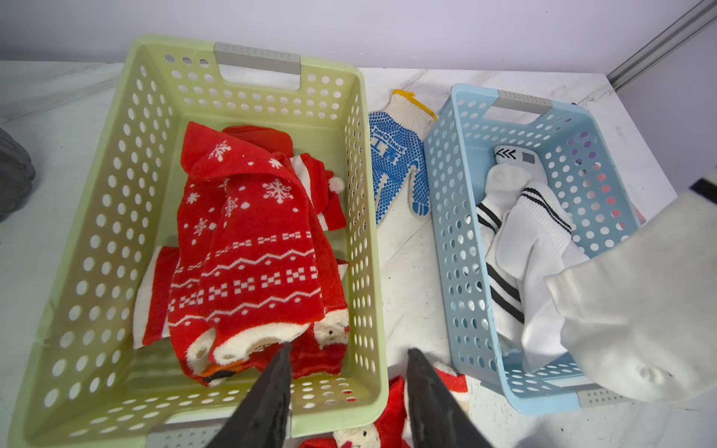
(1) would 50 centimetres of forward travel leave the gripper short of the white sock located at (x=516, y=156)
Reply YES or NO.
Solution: NO
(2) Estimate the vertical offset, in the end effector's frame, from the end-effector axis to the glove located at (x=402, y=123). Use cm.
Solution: up 4.2
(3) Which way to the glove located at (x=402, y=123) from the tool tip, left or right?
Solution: right
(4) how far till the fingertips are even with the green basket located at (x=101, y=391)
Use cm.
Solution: 4.8
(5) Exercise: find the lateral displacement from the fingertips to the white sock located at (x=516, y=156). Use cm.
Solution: right 23.5
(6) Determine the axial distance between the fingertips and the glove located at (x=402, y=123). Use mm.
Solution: 306
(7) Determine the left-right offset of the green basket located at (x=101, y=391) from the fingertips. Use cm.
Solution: left 18.2
